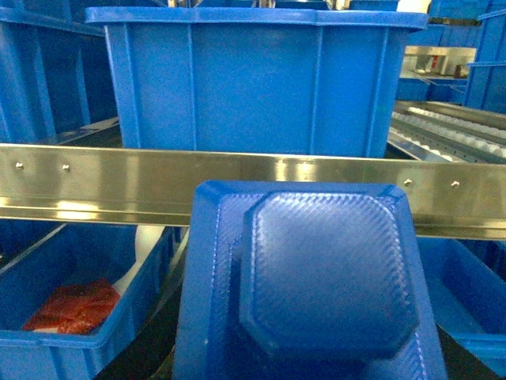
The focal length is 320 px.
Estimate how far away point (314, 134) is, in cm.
35.9
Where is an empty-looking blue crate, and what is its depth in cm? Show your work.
Location: (261, 316)
Edges: (184, 280), (424, 280)
Size in the image = 424 - 184 = 240 px
Actual size ≈ 4.8 cm
Distance from the camera = focal length * actual size / size in the image = 320 * 4.8 / 240 = 6.4 cm
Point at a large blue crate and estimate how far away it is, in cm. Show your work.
Location: (57, 90)
Edges: (58, 20), (58, 132)
Size in the image = 132 - 20 = 112 px
Actual size ≈ 13.9 cm
Distance from the camera = focal length * actual size / size in the image = 320 * 13.9 / 112 = 39.7 cm
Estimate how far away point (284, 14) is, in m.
0.308
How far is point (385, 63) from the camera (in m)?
0.333
